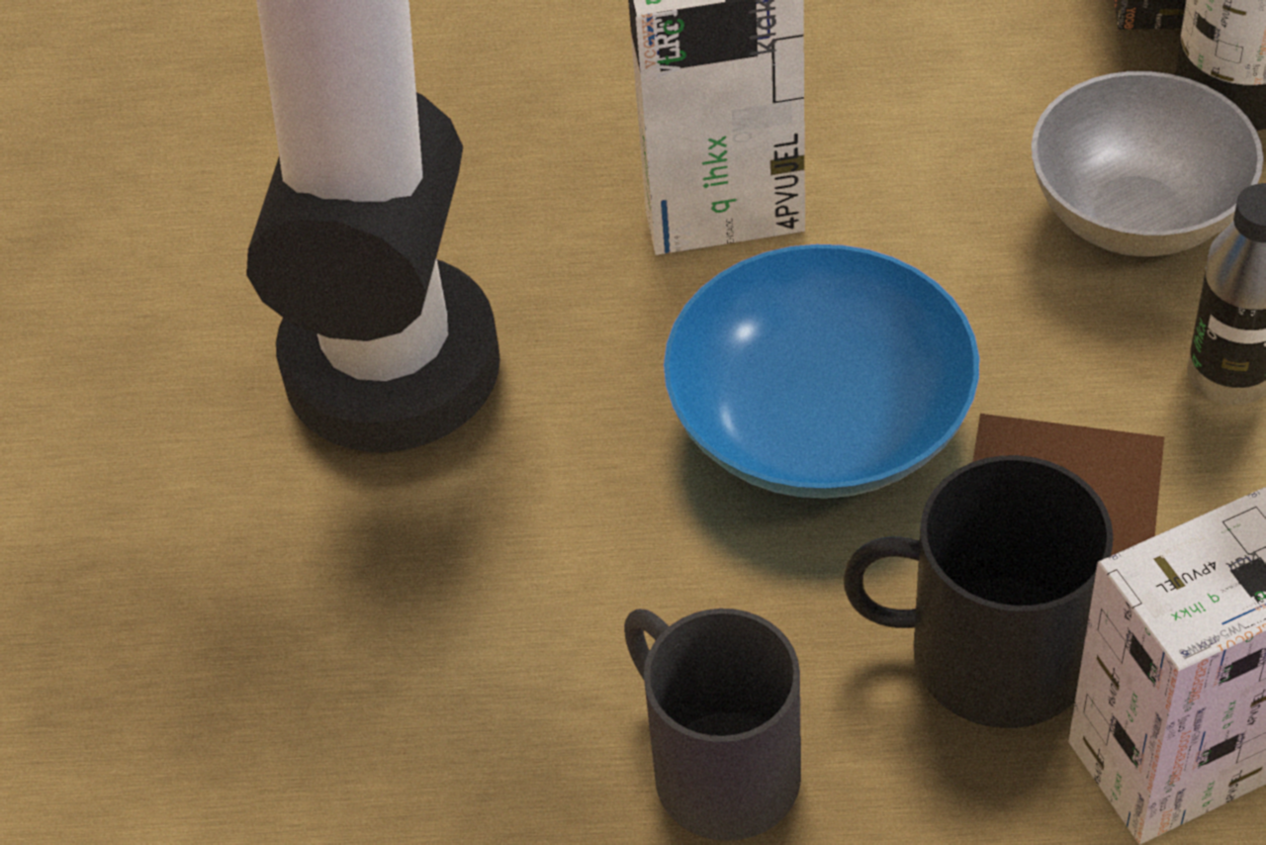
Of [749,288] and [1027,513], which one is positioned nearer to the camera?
[1027,513]

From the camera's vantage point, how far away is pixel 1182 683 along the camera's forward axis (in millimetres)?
1035

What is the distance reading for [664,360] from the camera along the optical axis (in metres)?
1.356

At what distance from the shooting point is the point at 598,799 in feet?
3.883

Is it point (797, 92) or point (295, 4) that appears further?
point (797, 92)

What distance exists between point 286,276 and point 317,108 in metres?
0.115

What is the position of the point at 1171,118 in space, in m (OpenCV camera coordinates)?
(0.321, -0.181, 1.410)

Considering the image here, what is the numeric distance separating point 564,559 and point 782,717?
216 millimetres

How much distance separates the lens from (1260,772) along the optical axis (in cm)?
115.1

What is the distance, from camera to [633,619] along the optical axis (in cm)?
115.7

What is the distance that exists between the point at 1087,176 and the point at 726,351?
255 millimetres

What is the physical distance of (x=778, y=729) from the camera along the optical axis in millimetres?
1102

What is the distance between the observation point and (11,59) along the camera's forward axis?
1546 mm

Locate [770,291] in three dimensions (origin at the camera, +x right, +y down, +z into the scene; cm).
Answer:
(7.9, -7.5, 134.8)

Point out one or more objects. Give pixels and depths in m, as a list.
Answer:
- bowl [821, 369]: 1.339 m

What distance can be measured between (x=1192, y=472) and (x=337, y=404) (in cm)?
46.8

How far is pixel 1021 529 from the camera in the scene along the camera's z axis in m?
1.209

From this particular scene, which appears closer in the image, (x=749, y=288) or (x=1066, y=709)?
(x=1066, y=709)
